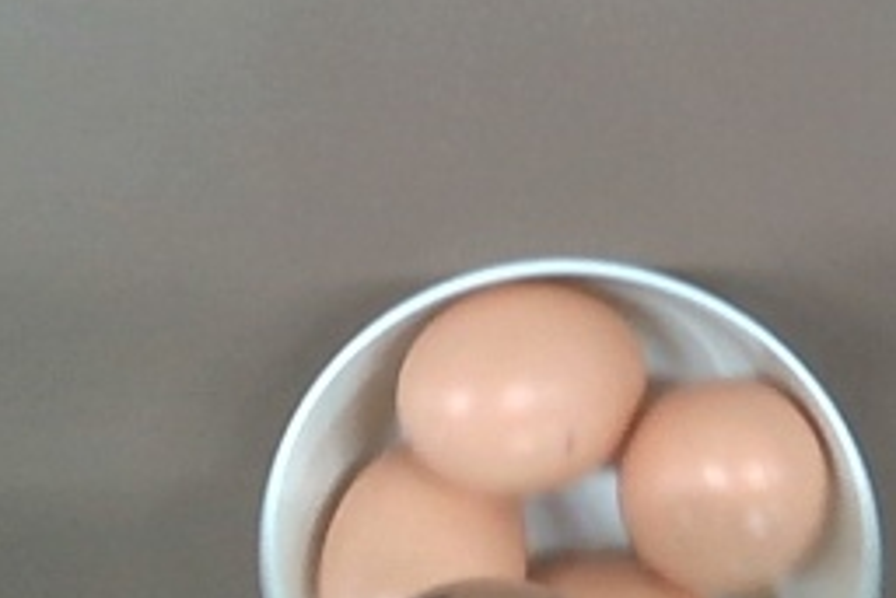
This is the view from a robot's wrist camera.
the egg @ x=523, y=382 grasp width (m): 0.043
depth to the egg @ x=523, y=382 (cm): 25.0
